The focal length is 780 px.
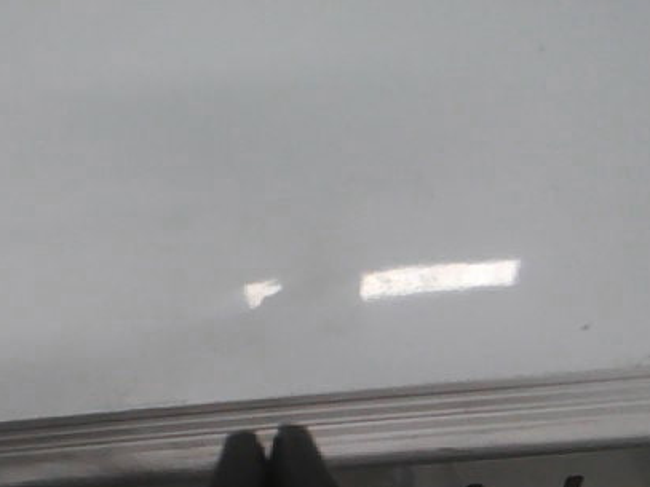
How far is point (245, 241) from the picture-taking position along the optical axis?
20.2 cm

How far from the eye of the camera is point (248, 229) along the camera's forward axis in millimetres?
202

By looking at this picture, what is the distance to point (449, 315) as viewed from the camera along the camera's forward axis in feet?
0.66

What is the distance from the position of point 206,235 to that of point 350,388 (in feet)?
0.18

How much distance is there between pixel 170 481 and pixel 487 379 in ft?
0.28

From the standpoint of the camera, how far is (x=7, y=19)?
0.20 metres

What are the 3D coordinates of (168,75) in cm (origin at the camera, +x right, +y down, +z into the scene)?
(-4.1, -4.3, 20.2)

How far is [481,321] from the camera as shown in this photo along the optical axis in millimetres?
202

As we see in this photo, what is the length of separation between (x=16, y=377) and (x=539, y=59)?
158 mm

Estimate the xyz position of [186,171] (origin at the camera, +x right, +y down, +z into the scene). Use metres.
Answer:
(-0.036, -0.019, 0.203)

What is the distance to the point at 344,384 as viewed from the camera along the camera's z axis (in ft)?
0.66

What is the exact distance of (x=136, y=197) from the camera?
0.664 feet

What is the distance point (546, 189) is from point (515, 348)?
41mm

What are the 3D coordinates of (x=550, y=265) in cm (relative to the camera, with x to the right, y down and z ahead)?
(5.6, 0.6, 20.2)

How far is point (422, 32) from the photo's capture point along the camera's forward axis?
20.3cm

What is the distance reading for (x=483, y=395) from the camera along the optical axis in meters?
0.20

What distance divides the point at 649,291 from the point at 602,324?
14 millimetres
